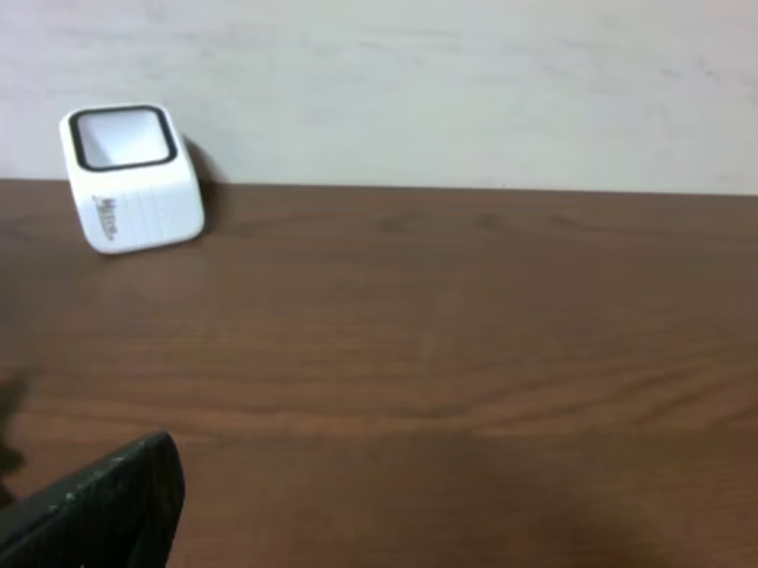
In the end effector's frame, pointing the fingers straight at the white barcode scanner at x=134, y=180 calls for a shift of 25.9 centimeters left and 4.7 centimeters down.
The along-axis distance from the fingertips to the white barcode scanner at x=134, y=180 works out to 35.9 centimeters.
